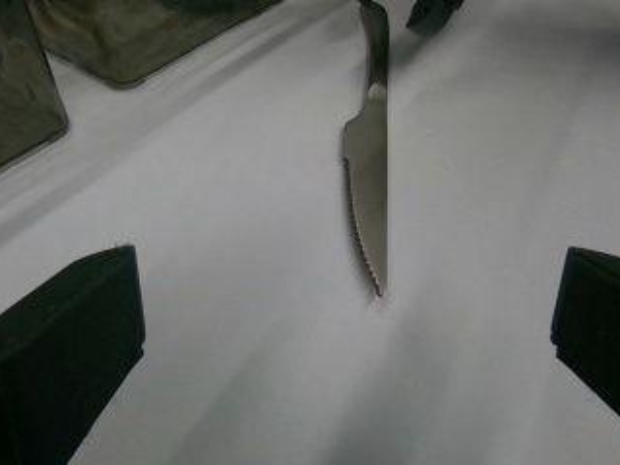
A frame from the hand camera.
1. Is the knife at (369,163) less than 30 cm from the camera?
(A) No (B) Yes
(B)
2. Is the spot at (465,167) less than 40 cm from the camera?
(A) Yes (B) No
(A)
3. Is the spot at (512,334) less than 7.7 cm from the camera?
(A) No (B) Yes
(A)
